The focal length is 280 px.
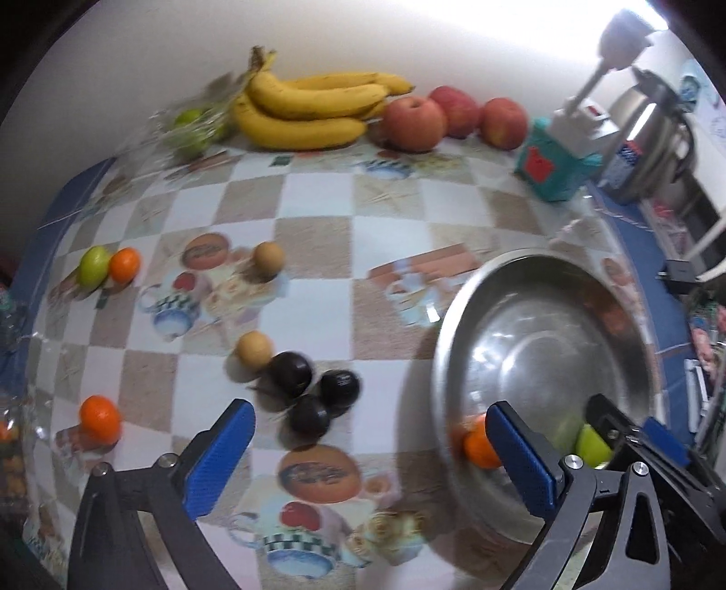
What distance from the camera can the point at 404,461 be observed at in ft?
0.525

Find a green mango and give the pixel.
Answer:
(592, 447)

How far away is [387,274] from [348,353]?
0.067 meters

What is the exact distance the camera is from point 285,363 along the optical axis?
160 millimetres

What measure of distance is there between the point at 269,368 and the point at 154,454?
12.2 centimetres

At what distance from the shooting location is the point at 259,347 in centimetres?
16.3

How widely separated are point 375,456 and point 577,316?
0.213 metres

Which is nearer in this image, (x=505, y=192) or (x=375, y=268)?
(x=375, y=268)

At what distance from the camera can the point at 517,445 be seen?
7.7 cm

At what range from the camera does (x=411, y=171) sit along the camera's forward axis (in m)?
0.260

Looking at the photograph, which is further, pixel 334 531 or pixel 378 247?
pixel 378 247

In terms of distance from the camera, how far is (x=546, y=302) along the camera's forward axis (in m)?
0.207

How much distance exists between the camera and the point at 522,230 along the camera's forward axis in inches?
9.43

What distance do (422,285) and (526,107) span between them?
40.0cm

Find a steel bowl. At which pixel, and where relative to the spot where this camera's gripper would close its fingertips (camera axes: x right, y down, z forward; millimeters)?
[454, 327], offset (53, -30, 32)

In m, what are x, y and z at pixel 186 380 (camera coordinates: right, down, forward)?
(-0.133, 0.044, 0.170)

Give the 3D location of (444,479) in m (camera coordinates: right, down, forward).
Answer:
(0.050, 0.104, 0.155)

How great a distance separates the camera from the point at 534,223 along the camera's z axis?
0.247 metres

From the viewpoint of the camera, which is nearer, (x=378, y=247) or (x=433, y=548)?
(x=433, y=548)

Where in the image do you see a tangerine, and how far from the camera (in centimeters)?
(480,447), 14.0 centimeters
